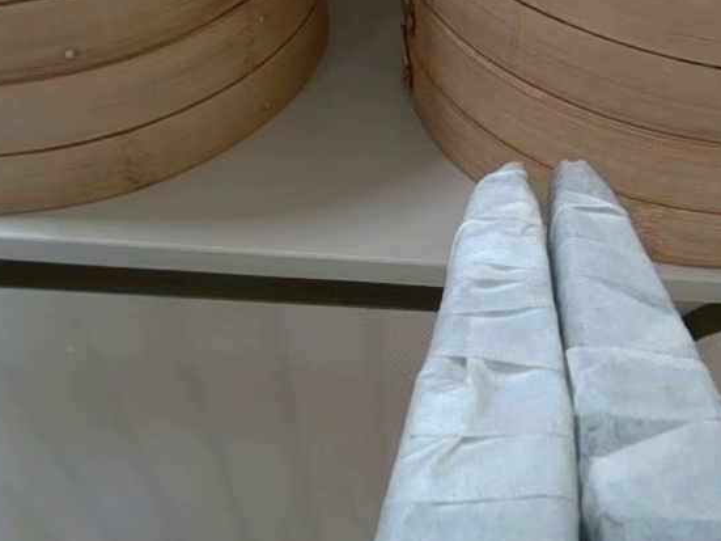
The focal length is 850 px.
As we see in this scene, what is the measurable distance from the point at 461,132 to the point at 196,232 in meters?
0.111

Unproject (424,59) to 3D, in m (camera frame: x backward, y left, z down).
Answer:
(-0.343, -0.027, -0.087)

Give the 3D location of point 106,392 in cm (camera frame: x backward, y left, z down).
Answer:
(-40.4, 11.3, 5.4)

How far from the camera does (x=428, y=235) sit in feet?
1.077

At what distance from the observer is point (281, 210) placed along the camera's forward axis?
344mm

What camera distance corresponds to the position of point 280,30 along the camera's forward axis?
0.364 metres

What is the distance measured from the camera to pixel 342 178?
0.354 meters

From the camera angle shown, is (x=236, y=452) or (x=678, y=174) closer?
(x=678, y=174)

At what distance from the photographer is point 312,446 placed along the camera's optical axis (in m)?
0.417

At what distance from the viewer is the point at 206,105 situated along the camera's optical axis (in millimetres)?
353

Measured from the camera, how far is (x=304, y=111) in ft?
1.263

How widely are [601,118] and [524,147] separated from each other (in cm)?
4.1

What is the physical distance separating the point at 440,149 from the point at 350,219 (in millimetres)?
56

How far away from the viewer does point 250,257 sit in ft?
1.082

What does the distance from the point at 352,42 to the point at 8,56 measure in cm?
16.5

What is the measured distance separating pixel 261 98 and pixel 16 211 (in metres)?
0.108

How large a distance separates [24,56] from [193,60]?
60 mm

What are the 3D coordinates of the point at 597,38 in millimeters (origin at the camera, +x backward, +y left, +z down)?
(-247, -72, -71)

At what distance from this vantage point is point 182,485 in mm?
467
